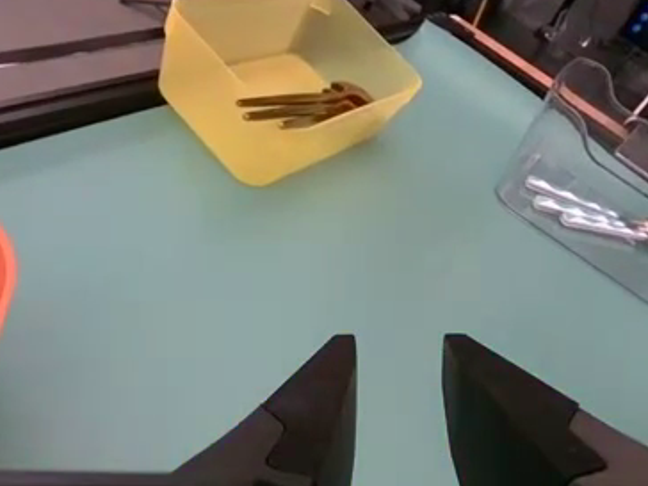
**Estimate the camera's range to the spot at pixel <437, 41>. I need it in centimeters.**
Approx. 72.3 cm

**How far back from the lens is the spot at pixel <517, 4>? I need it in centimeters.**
Approx. 354.7 cm

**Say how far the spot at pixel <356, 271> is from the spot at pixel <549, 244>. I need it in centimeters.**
Approx. 20.6 cm

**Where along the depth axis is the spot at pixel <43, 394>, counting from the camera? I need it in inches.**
Approx. 9.9 in

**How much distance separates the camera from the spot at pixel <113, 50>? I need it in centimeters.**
Approx. 203.4 cm

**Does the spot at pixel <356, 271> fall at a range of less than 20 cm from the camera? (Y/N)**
N

